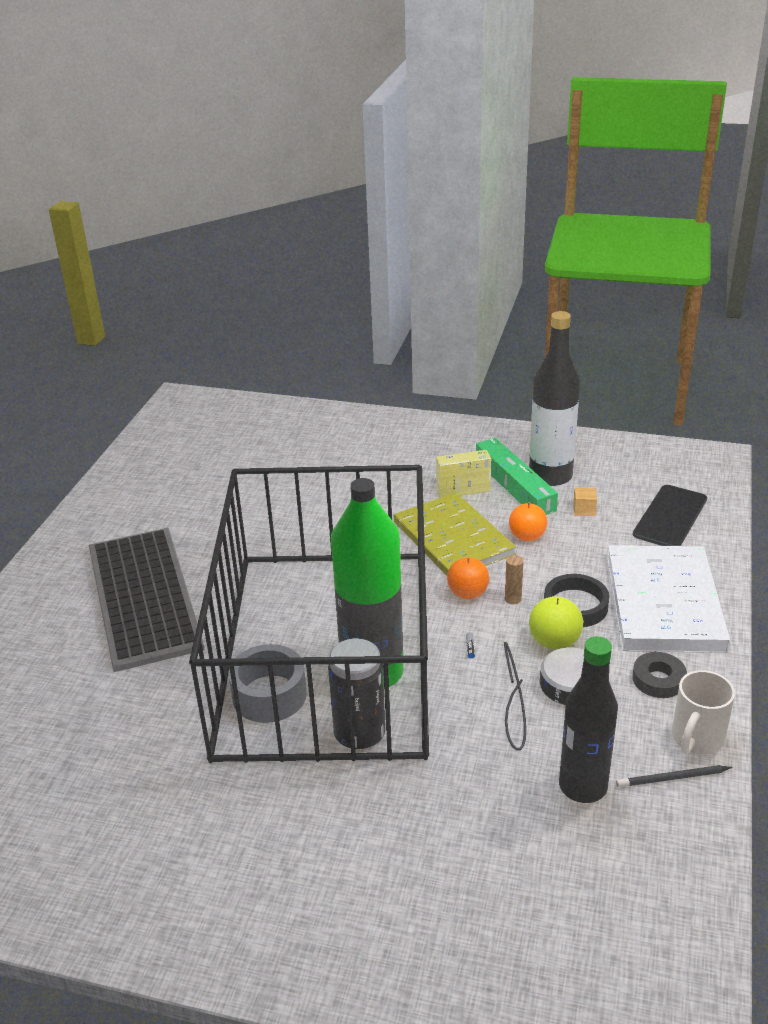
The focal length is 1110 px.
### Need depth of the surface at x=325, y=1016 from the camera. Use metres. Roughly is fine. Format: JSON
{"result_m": 1.1}

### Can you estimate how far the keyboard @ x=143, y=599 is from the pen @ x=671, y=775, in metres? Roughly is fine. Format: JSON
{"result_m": 0.8}

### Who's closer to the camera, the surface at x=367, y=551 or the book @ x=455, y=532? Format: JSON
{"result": "surface at x=367, y=551"}

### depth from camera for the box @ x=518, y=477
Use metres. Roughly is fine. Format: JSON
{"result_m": 1.9}

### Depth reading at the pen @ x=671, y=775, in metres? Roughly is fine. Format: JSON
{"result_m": 1.4}

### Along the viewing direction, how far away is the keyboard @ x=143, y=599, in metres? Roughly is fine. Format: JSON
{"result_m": 1.7}

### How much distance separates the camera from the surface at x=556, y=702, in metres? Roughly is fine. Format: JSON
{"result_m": 1.5}

